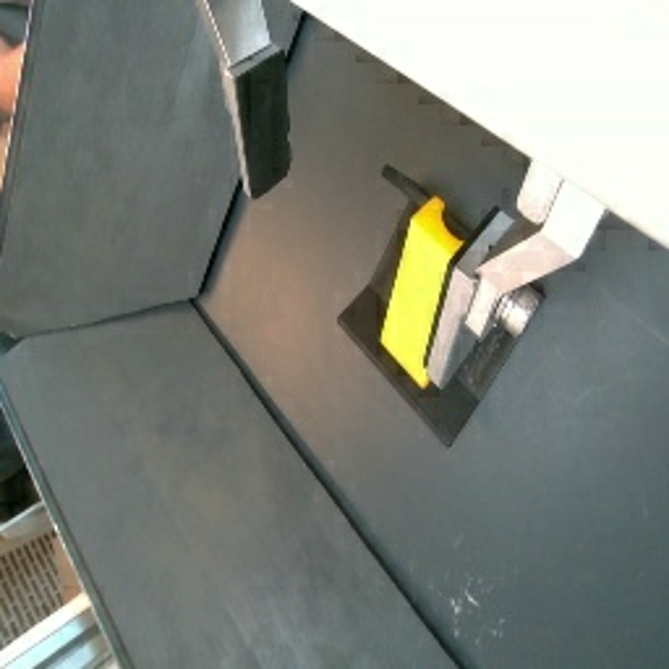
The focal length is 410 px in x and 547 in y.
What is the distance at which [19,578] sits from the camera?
1.239m

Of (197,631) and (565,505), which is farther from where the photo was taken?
(197,631)

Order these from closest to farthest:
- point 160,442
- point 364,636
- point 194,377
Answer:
1. point 364,636
2. point 160,442
3. point 194,377

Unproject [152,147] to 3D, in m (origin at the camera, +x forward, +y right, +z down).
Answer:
(0.409, -0.176, -0.142)

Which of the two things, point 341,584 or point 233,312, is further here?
point 233,312

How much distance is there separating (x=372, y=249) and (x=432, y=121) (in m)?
0.093

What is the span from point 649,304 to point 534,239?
240mm

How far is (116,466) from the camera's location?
411 mm

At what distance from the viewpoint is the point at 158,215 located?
1.426 ft

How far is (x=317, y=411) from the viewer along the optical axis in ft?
1.341

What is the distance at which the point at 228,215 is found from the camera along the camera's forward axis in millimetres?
453

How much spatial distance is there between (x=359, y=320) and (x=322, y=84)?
173 mm

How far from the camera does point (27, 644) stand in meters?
0.382

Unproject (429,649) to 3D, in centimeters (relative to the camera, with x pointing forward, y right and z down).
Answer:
(34.6, 8.8, 20.2)

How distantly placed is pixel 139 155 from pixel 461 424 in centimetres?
36.1

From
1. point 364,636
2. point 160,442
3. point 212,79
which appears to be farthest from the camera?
point 160,442

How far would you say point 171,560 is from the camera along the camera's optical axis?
377 mm

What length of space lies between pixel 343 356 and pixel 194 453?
171 millimetres

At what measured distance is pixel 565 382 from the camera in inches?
11.66

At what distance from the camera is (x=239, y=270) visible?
0.450m

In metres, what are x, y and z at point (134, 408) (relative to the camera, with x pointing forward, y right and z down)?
(0.435, -0.206, 0.060)

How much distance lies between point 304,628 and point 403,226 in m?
0.275

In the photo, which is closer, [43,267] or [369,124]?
[369,124]
